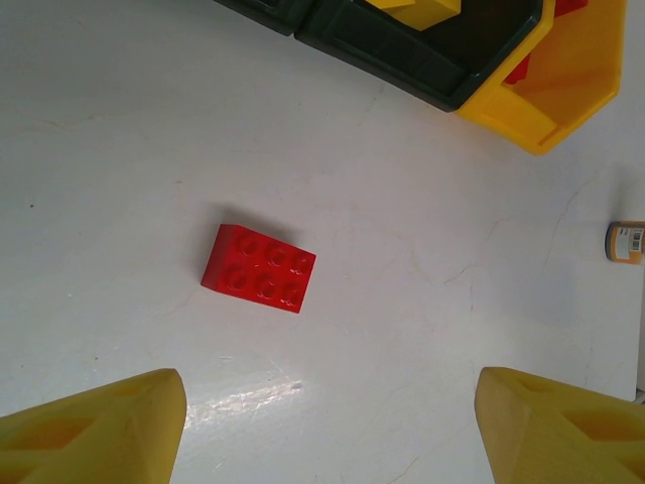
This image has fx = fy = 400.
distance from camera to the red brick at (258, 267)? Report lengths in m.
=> 0.187
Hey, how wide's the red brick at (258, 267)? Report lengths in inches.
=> 1.2
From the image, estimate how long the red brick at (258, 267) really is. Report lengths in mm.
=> 51
